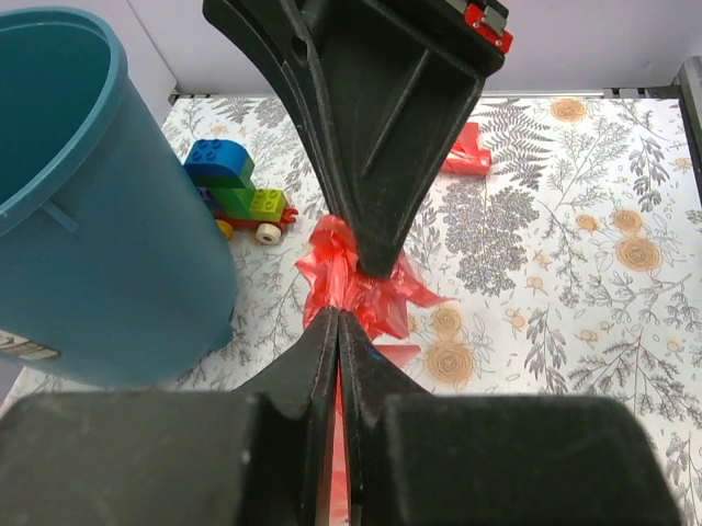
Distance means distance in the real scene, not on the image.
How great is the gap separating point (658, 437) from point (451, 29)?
0.369 metres

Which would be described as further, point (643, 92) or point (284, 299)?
point (643, 92)

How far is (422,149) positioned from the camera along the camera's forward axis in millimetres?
159

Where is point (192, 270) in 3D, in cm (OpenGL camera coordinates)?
(-12.7, -0.3, -36.5)

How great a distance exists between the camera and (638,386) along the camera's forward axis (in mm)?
365

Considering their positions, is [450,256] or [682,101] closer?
[450,256]

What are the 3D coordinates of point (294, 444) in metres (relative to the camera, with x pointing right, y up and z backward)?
(-0.005, -0.019, -0.046)

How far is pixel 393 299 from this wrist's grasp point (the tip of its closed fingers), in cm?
3.1

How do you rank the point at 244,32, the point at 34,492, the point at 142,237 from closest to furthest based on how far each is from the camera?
the point at 34,492, the point at 244,32, the point at 142,237

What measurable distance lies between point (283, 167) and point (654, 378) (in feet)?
1.527

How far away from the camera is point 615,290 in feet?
1.348

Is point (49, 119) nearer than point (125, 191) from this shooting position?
No

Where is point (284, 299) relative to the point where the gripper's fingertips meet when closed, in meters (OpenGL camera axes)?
(-0.062, -0.018, -0.321)

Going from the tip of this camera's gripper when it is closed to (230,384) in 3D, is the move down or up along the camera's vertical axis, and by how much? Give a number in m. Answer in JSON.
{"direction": "down", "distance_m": 0.100}

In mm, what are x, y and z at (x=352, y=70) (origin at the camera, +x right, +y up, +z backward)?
(4, 69, -150)

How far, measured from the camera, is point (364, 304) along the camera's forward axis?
0.532 ft

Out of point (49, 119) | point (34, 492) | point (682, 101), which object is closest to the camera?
point (34, 492)

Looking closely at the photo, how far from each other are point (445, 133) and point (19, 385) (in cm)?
54.3

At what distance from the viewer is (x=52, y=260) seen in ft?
0.802

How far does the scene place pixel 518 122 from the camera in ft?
1.781

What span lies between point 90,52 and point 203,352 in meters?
0.274

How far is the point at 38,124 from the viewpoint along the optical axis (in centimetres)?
37.6

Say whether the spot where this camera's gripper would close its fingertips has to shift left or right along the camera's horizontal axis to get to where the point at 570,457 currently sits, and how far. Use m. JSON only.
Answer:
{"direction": "right", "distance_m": 0.018}

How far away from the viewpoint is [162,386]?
1.456 feet

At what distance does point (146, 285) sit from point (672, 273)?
47.4 centimetres

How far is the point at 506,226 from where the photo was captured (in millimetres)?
469

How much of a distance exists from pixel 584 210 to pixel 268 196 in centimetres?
34.7
